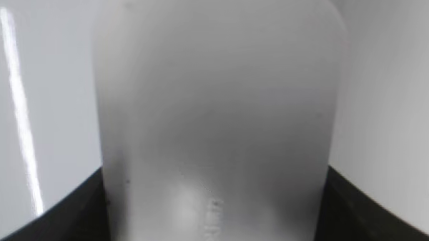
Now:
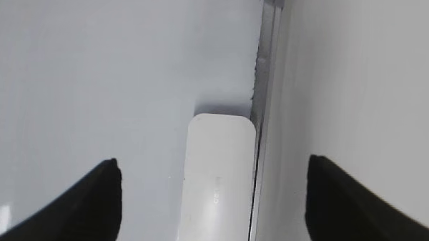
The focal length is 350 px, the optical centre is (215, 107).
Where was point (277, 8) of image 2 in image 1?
out of view
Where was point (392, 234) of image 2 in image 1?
on the gripper
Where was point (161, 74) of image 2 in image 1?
out of view
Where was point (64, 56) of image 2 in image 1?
out of view
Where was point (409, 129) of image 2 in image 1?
out of view
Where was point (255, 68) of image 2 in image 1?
out of view
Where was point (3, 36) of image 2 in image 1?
out of view
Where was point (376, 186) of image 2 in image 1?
out of view
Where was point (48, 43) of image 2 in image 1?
out of view
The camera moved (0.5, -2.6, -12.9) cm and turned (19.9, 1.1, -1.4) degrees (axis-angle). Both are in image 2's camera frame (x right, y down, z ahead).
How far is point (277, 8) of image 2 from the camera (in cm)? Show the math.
Same point in image 1: out of view, so can't triangulate
Depth ≈ 33.9 cm
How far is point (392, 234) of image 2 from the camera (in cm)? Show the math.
Same point in image 1: it moves with the camera, so can't triangulate
Depth ≈ 7.5 cm
